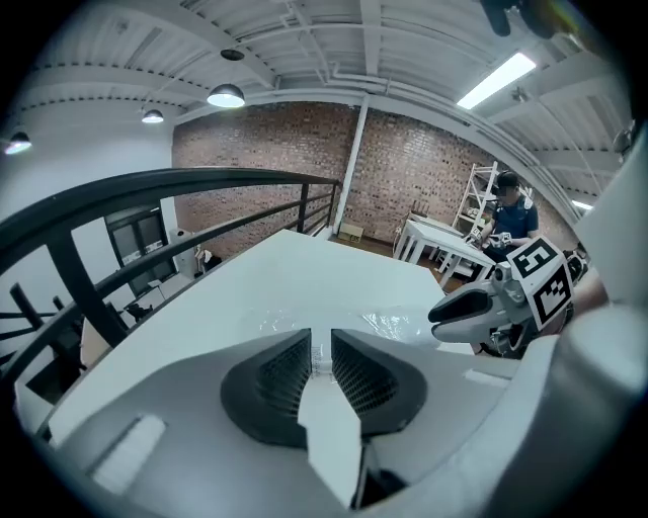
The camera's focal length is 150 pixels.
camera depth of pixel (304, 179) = 4 ft
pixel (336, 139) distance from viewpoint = 8 ft
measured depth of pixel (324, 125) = 7 ft
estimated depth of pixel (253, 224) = 11 ft
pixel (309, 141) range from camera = 8 ft
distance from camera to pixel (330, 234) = 9 ft
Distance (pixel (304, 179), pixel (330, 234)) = 5 ft
